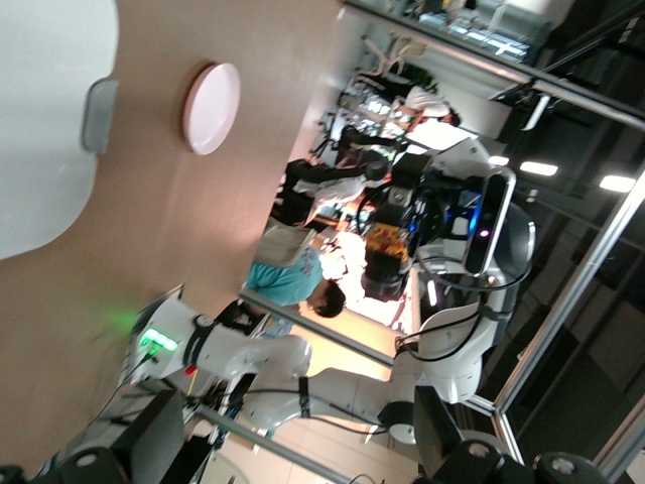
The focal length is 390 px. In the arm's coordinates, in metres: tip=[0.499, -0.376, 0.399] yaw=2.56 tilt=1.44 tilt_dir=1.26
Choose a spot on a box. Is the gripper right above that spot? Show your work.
Box: pixel (40, 121)
Going straight down, the gripper lands: left of the image
Offset right in the image ≈ 0.077 m
Offset up in the image ≈ -0.079 m
Image right, in the arm's axes = (cos(yaw), sin(yaw)) = (cos(2.56), sin(2.56)) = (-0.836, 0.549)
Image up, in the arm's axes = (-sin(yaw), cos(yaw)) = (-0.549, -0.836)
Move = offset right × image right + offset up × image up = 0.077 × (-0.836, 0.549) + (-0.079) × (-0.549, -0.836) = (-0.021, 0.108) m
Target = tip + move = (0.499, -0.376) + (-0.021, 0.108) = (0.478, -0.268) m
Length of the move = √((-0.021)² + 0.108²) = 0.110 m
Lined up (within 0.02 m)? 0.110 ≥ 0.02, so no
